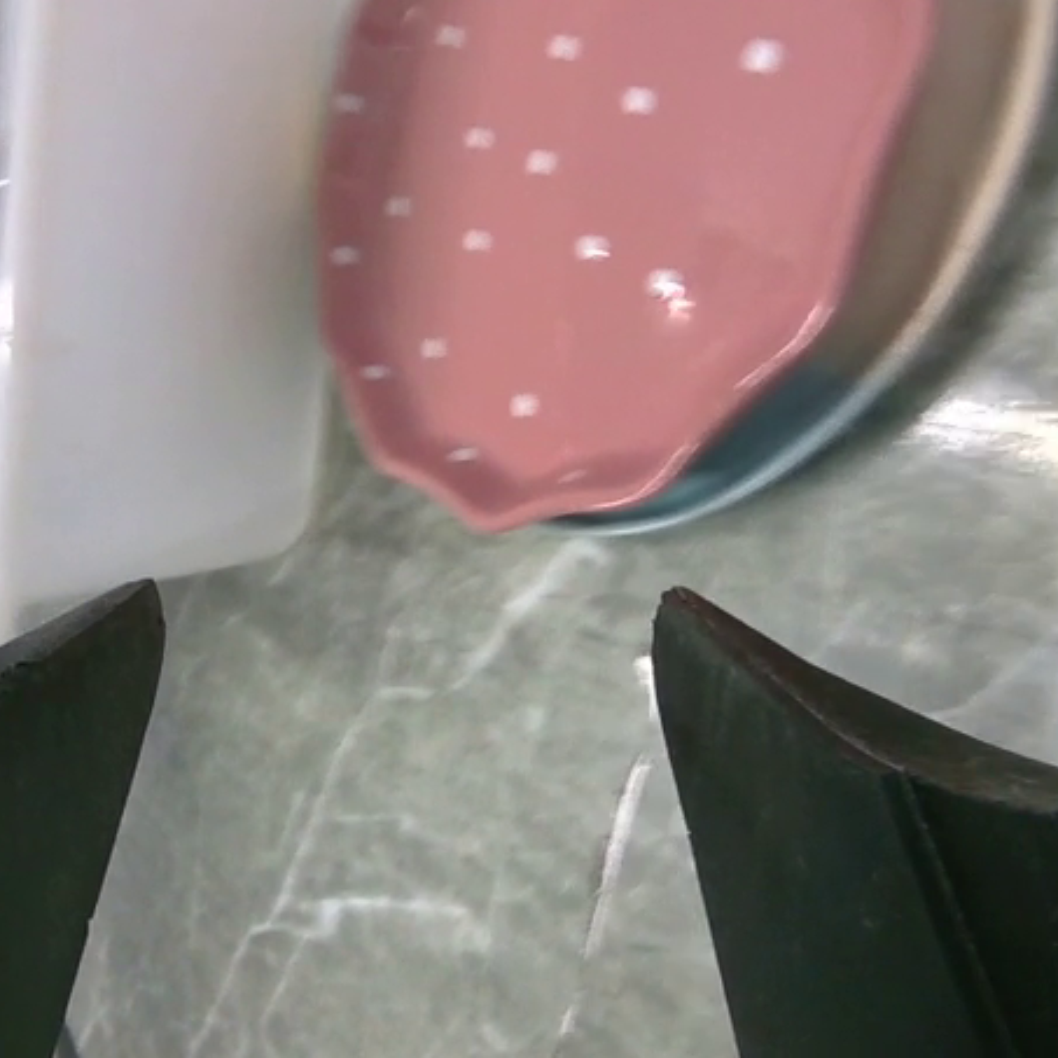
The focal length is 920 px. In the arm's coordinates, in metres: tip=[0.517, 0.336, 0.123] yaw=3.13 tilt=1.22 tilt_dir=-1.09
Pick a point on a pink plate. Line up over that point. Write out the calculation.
Pink plate: pixel (606, 157)
Going straight down, the gripper lands at: (760, 601)
Gap right in the picture ≈ -0.023 m
Gap up in the picture ≈ 0.108 m
Picture right, in the arm's axes = (cos(yaw), sin(yaw)) = (cos(3.13), sin(3.13)) = (-1.000, 0.012)
Picture up, in the arm's axes = (-sin(yaw), cos(yaw)) = (-0.012, -1.000)
Move = gap right * picture right + gap up * picture up = -0.023 * (-1.000, 0.012) + 0.108 * (-0.012, -1.000) = (0.022, -0.108) m
New position = tip + move = (0.517, 0.336) + (0.022, -0.108) = (0.539, 0.228) m
Distance to move = sqrt(0.022^2 + (-0.108)^2) = 0.110 m
Already lined up (within 0.02 m)? 0.110 >= 0.02, so no
